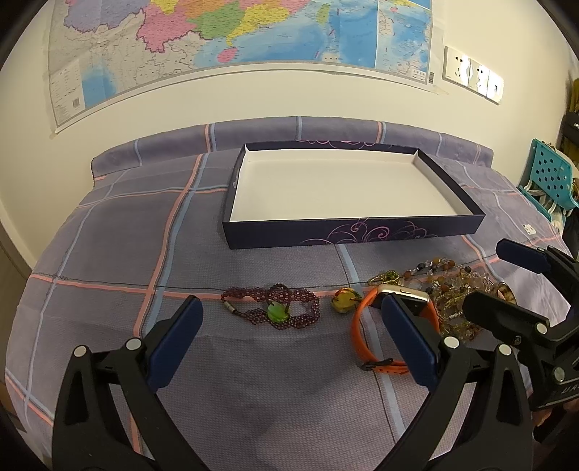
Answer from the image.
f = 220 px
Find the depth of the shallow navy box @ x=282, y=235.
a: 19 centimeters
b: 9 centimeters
a

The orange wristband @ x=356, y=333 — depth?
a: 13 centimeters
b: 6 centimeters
a

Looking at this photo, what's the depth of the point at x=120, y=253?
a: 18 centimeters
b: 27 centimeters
a

